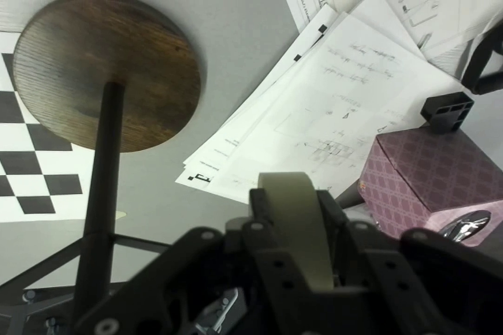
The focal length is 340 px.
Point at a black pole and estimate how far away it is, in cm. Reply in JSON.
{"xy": [93, 276], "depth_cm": 18.8}
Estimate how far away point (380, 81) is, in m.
0.38
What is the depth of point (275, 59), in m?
0.34
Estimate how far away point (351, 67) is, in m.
0.36
